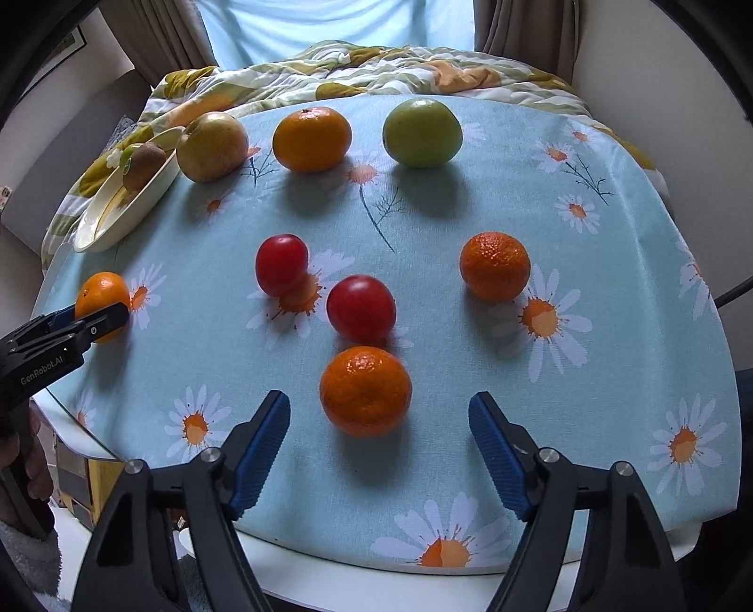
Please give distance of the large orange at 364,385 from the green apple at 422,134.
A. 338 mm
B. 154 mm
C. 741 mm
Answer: B
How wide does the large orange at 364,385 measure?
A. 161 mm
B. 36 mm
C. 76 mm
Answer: B
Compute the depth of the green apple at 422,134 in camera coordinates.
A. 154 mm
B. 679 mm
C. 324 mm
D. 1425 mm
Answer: A
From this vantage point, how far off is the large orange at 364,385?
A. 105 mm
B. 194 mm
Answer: A
